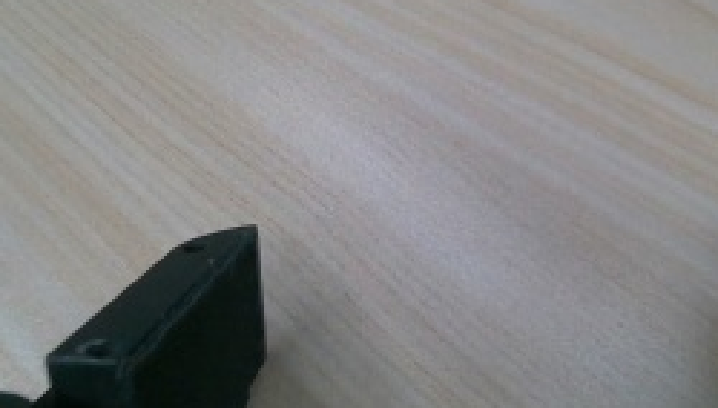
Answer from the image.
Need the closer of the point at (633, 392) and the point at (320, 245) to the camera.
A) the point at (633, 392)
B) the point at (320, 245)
A
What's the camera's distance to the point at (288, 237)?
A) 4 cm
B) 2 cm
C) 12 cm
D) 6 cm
C
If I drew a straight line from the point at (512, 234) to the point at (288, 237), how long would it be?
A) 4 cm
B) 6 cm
A
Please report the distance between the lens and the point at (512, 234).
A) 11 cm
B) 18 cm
A
